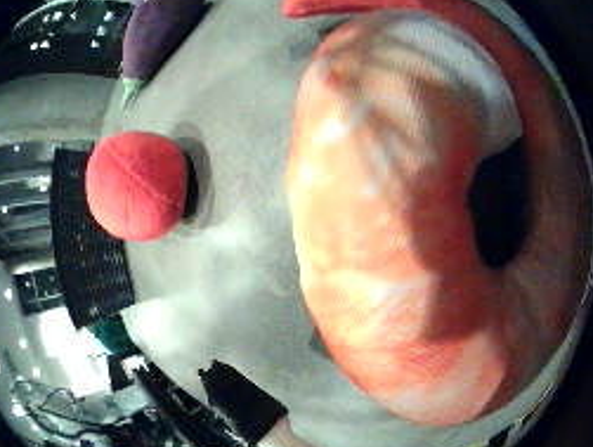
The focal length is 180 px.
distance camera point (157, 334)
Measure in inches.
Estimated at 8.0 inches.
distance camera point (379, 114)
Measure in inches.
Estimated at 0.9 inches.
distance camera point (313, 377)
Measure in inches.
Estimated at 3.2 inches.
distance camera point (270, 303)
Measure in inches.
Estimated at 3.5 inches.
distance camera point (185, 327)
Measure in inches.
Estimated at 5.6 inches.
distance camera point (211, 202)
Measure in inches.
Estimated at 4.0 inches.
